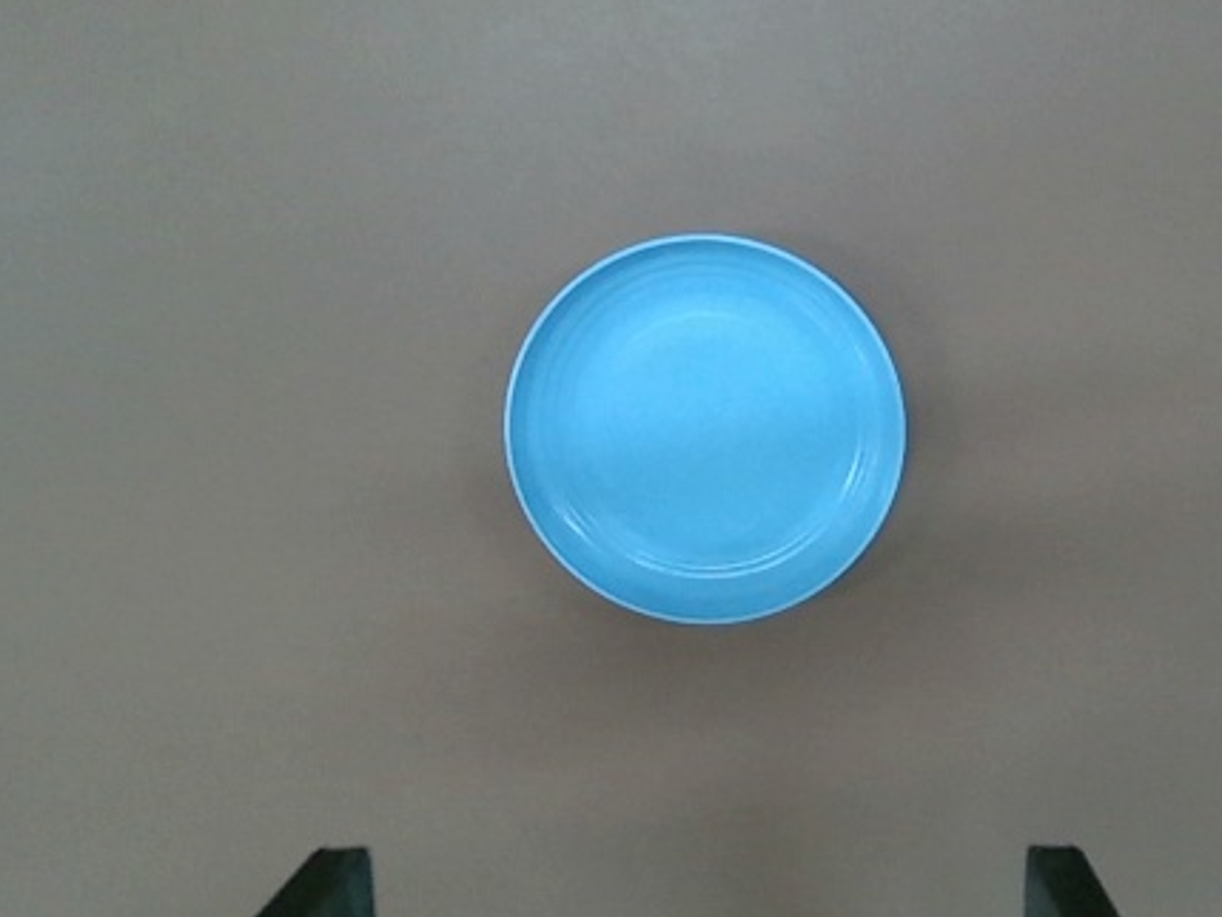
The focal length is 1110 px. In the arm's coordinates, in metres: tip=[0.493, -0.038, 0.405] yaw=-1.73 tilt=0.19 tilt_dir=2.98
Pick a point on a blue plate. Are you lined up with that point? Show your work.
Blue plate: pixel (707, 425)
Where the gripper would land: (750, 352)
Gap right in the picture: about -0.022 m
Gap up in the picture: about -0.037 m
Picture right, in the arm's axes = (cos(yaw), sin(yaw)) = (cos(-1.73), sin(-1.73)) = (-0.159, -0.987)
Picture up, in the arm's axes = (-sin(yaw), cos(yaw)) = (0.987, -0.159)
Move = gap right * picture right + gap up * picture up = -0.022 * (-0.159, -0.987) + (-0.037) * (0.987, -0.159) = (-0.033, 0.028) m
New position = tip + move = (0.493, -0.038) + (-0.033, 0.028) = (0.460, -0.010) m
Distance to move = sqrt((-0.033)^2 + 0.028^2) = 0.043 m
Lined up (within 0.02 m)? 0.043 >= 0.02, so no
